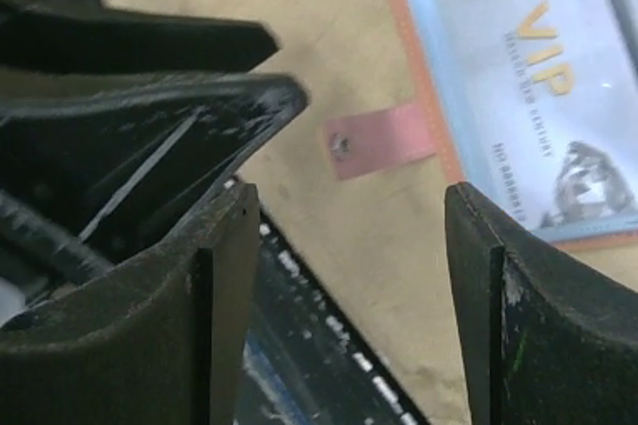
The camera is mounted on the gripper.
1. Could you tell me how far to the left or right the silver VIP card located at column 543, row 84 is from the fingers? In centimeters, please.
The left-right offset of the silver VIP card located at column 543, row 84 with respect to the end effector is 5.7 centimeters right.
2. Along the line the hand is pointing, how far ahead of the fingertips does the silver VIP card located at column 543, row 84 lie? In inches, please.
Projected onto the approach axis, the distance from the fingertips to the silver VIP card located at column 543, row 84 comes to 2.0 inches.
